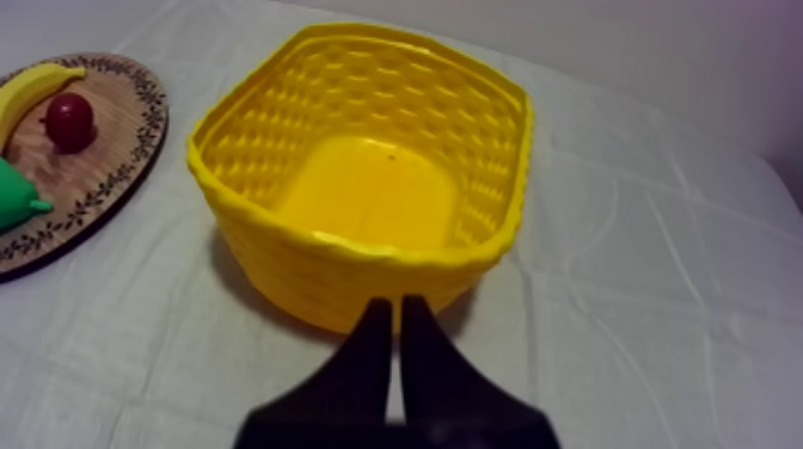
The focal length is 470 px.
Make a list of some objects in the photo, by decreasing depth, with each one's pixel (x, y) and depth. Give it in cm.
- yellow plastic basket: [356, 164]; 38.9 cm
- red toy fruit: [68, 120]; 30.5 cm
- round wooden board: [85, 189]; 30.0 cm

